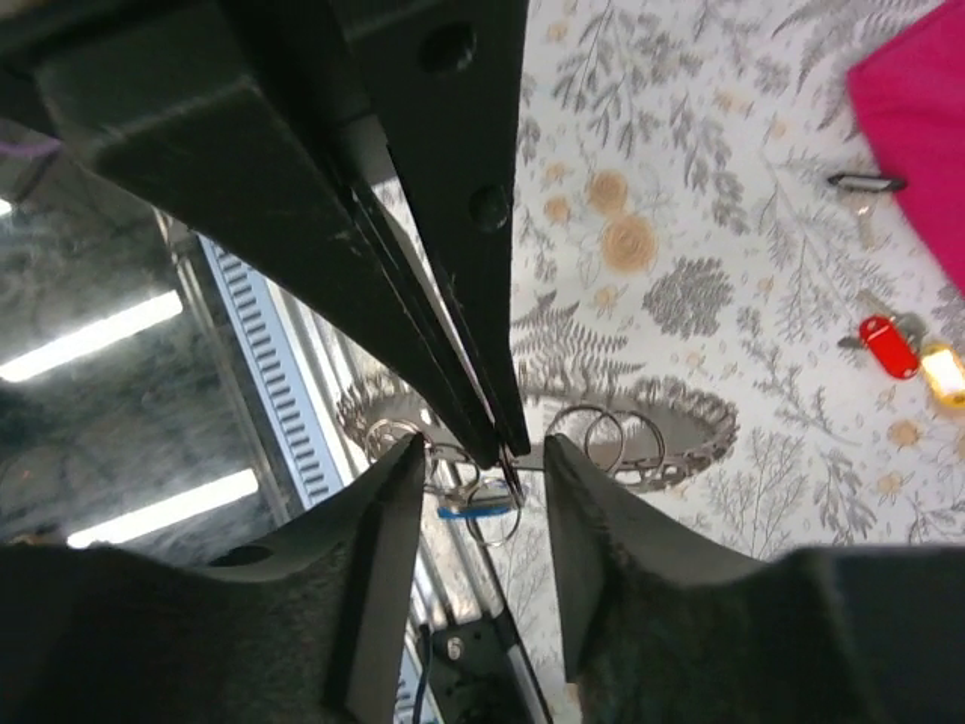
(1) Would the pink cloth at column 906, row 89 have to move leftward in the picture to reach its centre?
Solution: yes
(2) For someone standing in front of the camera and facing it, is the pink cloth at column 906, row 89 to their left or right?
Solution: left
